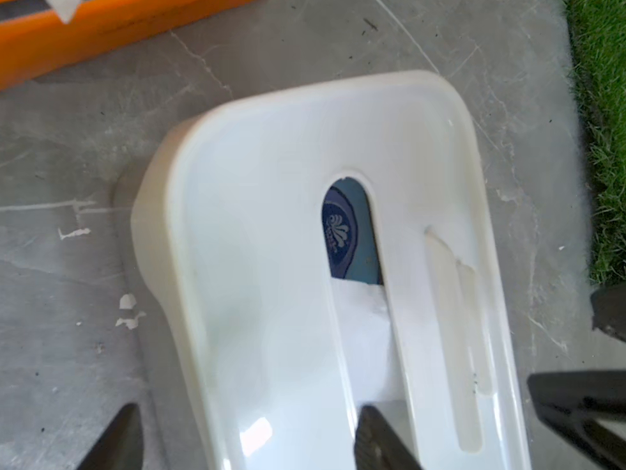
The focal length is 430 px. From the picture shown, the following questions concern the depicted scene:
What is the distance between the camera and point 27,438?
0.170 meters

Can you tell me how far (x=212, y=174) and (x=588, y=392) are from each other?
127 mm

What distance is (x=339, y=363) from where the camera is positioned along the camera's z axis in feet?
0.472

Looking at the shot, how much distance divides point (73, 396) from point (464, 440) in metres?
0.163

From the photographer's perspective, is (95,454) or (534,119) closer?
(95,454)

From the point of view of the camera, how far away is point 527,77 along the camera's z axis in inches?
14.58

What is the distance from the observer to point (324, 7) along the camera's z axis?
250 mm

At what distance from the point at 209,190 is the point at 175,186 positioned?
0.012 metres

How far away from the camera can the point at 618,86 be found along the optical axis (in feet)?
1.339

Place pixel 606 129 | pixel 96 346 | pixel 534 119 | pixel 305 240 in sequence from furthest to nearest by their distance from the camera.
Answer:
pixel 606 129 > pixel 534 119 > pixel 96 346 > pixel 305 240

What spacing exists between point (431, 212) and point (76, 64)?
16.2 cm

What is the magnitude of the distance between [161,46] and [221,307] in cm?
13.6

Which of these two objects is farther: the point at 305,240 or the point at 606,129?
the point at 606,129

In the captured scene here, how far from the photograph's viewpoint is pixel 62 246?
0.173 meters

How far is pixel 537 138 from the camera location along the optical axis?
378 millimetres

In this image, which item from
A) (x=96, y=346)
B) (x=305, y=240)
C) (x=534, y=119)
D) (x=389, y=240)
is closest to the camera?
(x=305, y=240)

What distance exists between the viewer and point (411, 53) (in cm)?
29.3

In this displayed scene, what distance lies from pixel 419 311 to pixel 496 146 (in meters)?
0.219

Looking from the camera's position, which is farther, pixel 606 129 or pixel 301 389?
pixel 606 129

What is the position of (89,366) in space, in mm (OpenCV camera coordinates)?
(-100, 54, 182)

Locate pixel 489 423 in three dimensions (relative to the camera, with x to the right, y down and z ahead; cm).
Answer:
(7.0, 7.1, 19.8)

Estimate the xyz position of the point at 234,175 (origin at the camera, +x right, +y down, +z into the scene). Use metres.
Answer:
(-0.023, -0.016, 0.120)

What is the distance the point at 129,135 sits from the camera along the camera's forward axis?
18.7 centimetres
